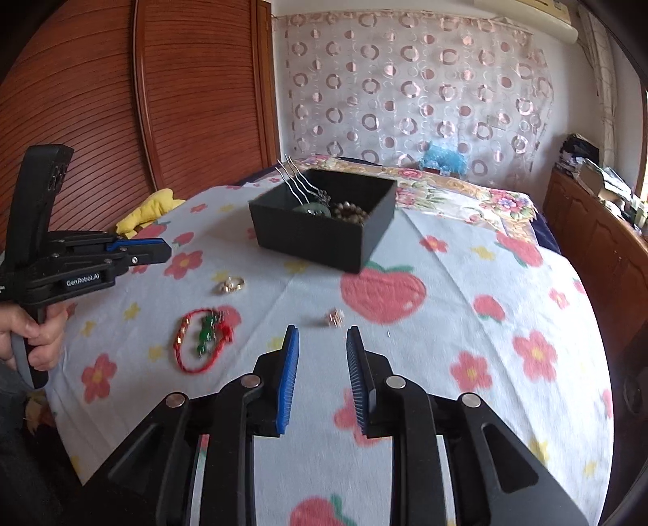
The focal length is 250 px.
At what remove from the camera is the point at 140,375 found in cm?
15.6

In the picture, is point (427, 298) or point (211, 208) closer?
point (427, 298)

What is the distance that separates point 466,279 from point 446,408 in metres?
0.196

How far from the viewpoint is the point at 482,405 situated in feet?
0.198

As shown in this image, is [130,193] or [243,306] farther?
[130,193]

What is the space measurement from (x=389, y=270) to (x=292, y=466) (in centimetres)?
19.5

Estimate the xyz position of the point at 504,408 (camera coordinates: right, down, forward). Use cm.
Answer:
(12.9, 9.7, 12.3)

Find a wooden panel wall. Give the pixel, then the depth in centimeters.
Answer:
[182, 93], 69.6 centimeters

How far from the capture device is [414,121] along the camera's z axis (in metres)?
1.657

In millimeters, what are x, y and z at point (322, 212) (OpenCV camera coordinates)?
(-1, -68, 279)

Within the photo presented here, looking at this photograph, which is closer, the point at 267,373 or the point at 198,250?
the point at 267,373

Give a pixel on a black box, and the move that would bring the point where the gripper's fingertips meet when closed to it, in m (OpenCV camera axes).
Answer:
(324, 235), offset (0.000, -0.071, 0.098)

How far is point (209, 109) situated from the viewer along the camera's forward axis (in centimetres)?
86.0

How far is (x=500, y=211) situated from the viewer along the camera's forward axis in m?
0.969

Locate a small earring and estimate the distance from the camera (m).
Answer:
(334, 317), 0.199 m

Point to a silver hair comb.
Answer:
(296, 184)

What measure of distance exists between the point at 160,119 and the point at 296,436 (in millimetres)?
1057

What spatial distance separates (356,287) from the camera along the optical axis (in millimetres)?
228

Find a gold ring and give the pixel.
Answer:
[230,284]

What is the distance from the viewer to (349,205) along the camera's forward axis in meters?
0.286

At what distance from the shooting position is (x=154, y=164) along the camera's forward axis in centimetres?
72.2

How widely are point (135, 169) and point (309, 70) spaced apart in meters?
1.799
